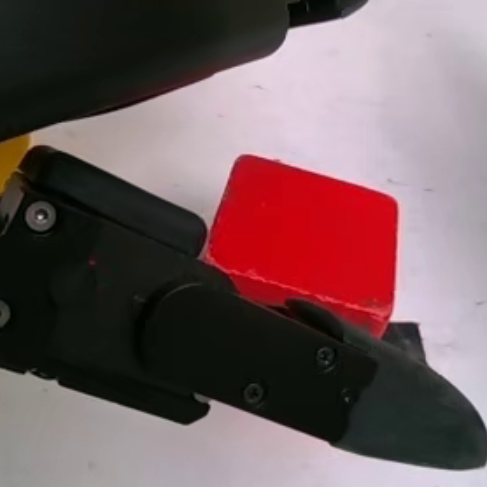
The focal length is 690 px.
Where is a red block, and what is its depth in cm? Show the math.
Location: (296, 233)
Endpoints: (215, 217), (394, 268)
Size in pixels = √((394 − 215)² + (268 − 217)²) = 186 px
Actual size ≈ 4.4 cm
Distance from the camera = focal length × actual size / size in pixels = 690 × 4.4 / 186 = 16.3 cm
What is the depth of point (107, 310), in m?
0.09
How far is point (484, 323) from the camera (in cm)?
22.0
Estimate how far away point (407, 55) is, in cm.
34.8
